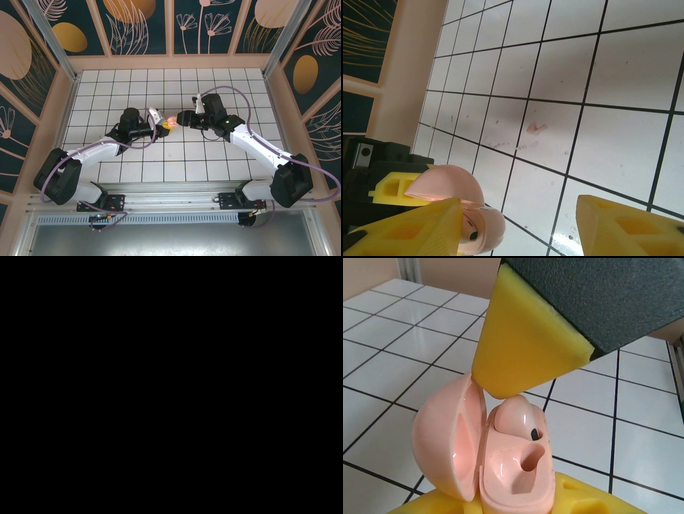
In the actual world, the point at [642, 339] is how far from the pink charging case at [514, 480]? Roughly is fine. Reply in plain English.
Around 585 millimeters.
Depth reading at the pink charging case at [514, 480]? Roughly is fine. Reply in plain English.
I'd say 75 millimeters.
Now find how far the point at [605, 416] is from the point at [600, 267]. Roughly is fine. Reply in plain English.
Estimated: 345 millimeters.
Compute the depth of the point at [600, 267] in camera coordinates. Roughly is fine. Reply in plain English.
About 66 millimeters.
What is the depth value of the point at [669, 354]? Roughly is fine. Reply in plain English.
About 541 millimeters.
Which one's nearer, the point at [666, 469] or the point at [605, 416]? Reply in plain English.
I'd say the point at [666, 469].
What's the distance from my viewpoint to the point at [642, 339]? Roughly is fine. Reply in plain English.
Estimated at 574 millimeters.
